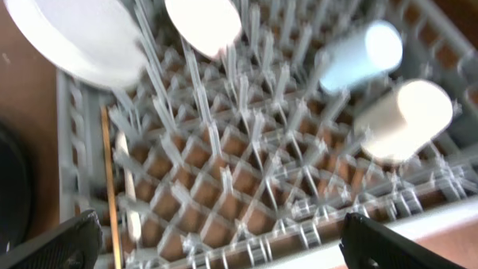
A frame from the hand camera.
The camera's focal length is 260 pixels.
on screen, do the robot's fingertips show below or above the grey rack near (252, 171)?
The robot's fingertips appear below the grey rack near (252, 171) in the picture.
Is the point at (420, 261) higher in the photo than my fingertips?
No.
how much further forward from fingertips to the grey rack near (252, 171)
Close to 219 millimeters.
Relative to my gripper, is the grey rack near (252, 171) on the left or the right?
Going by the photo, right.
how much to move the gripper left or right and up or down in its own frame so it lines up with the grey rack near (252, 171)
It's 40 millimeters right and 119 millimeters down in the gripper's frame.
